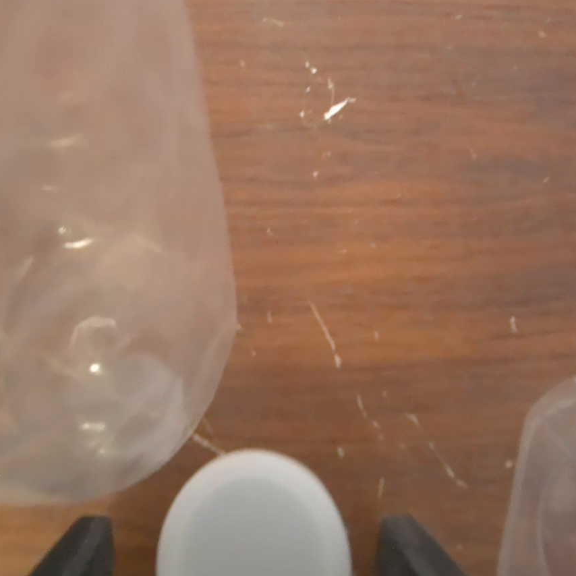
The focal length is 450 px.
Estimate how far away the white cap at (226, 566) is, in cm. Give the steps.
True size ≈ 4.1 cm
Endpoints: (156, 566), (351, 566)
Size in the image = 351 - 156 = 195 px
Distance = focal length · true size / size in the image = 450 · 4.1 / 195 = 9.5 cm
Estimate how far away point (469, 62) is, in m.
0.15
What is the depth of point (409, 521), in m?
0.10
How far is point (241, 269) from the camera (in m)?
0.13
